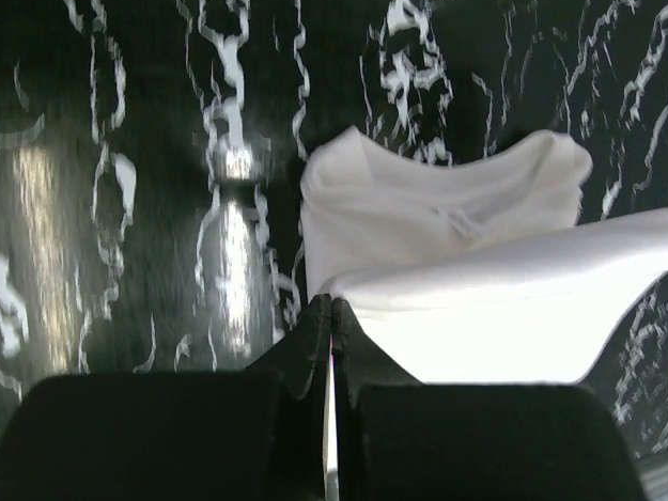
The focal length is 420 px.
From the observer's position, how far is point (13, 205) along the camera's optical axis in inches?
7.54

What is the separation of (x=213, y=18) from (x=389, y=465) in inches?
8.60

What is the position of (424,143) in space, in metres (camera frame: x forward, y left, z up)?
(0.264, -0.058, 0.068)

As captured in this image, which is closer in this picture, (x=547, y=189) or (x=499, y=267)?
(x=499, y=267)

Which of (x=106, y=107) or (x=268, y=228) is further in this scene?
(x=268, y=228)

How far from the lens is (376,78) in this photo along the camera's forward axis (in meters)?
0.238

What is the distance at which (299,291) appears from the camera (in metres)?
0.265

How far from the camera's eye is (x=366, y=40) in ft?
0.752

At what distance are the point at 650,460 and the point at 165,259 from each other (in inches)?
27.50

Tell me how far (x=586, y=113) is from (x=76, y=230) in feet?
1.138

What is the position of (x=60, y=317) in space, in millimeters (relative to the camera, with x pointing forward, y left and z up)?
(215, 142, -35)

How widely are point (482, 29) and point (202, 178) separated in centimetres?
19.1

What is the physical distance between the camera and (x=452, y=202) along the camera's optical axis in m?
0.277

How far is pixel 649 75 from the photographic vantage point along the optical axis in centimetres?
32.2

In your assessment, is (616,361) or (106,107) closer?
(106,107)

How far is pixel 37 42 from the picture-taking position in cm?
17.6

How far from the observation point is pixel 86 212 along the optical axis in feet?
0.669
